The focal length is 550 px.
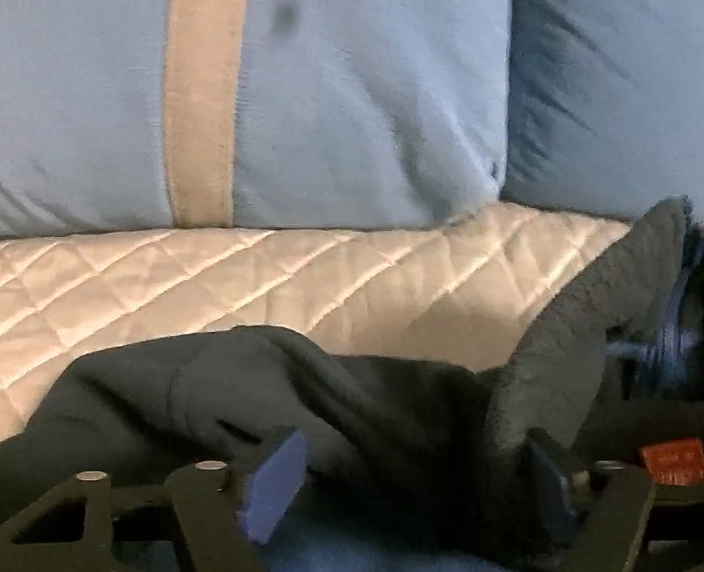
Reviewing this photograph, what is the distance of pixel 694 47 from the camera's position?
0.810 ft

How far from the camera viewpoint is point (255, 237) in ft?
1.013

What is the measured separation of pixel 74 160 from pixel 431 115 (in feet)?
0.628

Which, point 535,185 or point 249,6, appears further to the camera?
point 535,185

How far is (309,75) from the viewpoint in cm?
25.7

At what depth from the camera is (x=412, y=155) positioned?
0.281m

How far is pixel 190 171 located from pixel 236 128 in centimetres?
3.5

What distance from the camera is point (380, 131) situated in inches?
10.78

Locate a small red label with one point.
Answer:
[673,461]

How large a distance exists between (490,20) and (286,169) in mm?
135

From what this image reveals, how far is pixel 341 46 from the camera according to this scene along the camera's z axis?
25.3cm

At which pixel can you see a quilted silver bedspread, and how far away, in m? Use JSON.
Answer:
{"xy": [138, 294], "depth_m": 0.269}

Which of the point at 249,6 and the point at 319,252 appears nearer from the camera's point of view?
the point at 249,6

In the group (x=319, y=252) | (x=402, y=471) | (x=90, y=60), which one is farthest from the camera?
(x=319, y=252)

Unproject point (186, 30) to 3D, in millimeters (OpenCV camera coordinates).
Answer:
(-84, -125, 239)

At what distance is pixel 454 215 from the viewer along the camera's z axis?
1.023ft

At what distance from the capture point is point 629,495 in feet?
0.255

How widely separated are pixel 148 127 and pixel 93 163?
1.49 inches

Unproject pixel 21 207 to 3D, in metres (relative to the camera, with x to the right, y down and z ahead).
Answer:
(-0.193, -0.047, 0.273)

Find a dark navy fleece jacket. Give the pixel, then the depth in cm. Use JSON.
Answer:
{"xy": [388, 405], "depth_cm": 19.4}
